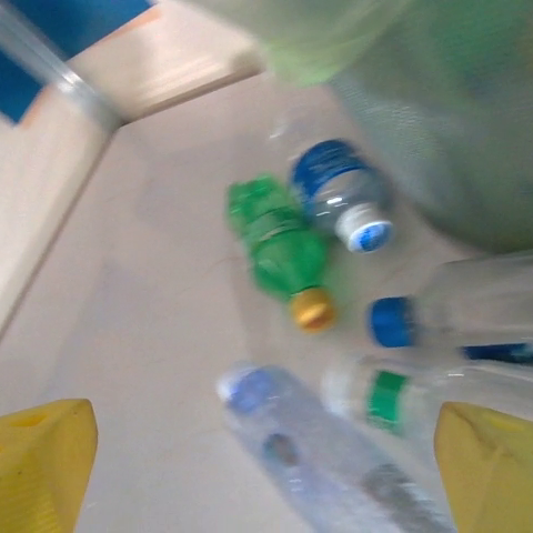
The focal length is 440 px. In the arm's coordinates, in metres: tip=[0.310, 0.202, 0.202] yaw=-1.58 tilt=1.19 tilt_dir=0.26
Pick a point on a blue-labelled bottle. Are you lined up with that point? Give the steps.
Blue-labelled bottle: at (344, 194)
Where the gripper would land if it went straight down: (473, 519)
Gap right in the image ≈ -0.022 m
Gap up in the image ≈ 0.198 m
Image right, in the arm's axes = (cos(yaw), sin(yaw)) = (cos(-1.58), sin(-1.58)) = (-0.009, -1.000)
Image up, in the arm's axes = (-sin(yaw), cos(yaw)) = (1.000, -0.009)
Move = gap right * image right + gap up * image up = -0.022 * (-0.009, -1.000) + 0.198 * (1.000, -0.009) = (0.198, 0.020) m
Target = tip + move = (0.310, 0.202) + (0.198, 0.020) = (0.508, 0.222) m
Length of the move = sqrt(0.198^2 + 0.020^2) = 0.199 m
Lined up (within 0.02 m)? 0.199 >= 0.02, so no
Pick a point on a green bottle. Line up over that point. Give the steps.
Green bottle: at (288, 254)
Where the gripper would land if it went straight down: (473, 519)
Gap right in the image ≈ -0.070 m
Gap up in the image ≈ 0.163 m
Image right, in the arm's axes = (cos(yaw), sin(yaw)) = (cos(-1.58), sin(-1.58)) = (-0.009, -1.000)
Image up, in the arm's axes = (-sin(yaw), cos(yaw)) = (1.000, -0.009)
Move = gap right * image right + gap up * image up = -0.070 * (-0.009, -1.000) + 0.163 * (1.000, -0.009) = (0.164, 0.069) m
Target = tip + move = (0.310, 0.202) + (0.164, 0.069) = (0.474, 0.271) m
Length of the move = sqrt(0.164^2 + 0.069^2) = 0.178 m
Lined up before the move (within 0.02 m)? 0.178 >= 0.02, so no
